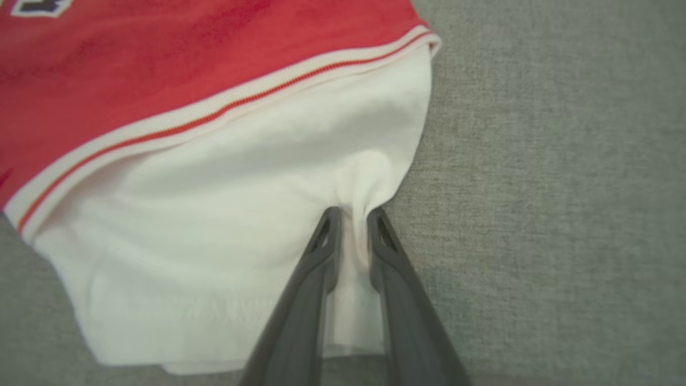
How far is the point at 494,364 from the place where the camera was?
3.11 inches

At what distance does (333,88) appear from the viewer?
0.282ft

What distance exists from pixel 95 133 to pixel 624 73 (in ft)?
0.659

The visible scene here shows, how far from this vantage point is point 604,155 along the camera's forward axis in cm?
9.1

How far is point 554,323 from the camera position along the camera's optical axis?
80 mm

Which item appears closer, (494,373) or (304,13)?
(494,373)

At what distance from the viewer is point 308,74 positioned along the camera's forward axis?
0.090 meters

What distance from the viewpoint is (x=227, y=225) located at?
3.43 inches

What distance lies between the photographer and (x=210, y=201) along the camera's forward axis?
0.290ft

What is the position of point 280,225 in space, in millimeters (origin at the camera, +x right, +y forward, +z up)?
(-20, 87, -11)

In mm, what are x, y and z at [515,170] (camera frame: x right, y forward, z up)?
(61, 92, 8)

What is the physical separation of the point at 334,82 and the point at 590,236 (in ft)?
0.328

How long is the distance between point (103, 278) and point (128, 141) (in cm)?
4.6

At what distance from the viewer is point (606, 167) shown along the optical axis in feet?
0.297

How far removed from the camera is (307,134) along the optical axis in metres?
0.085

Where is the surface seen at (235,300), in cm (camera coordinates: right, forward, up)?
(-3.3, 8.2, -3.4)

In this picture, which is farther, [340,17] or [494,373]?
[340,17]

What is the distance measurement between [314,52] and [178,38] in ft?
0.173

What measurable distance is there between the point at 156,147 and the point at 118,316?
0.056m

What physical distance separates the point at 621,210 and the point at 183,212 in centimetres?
14.9
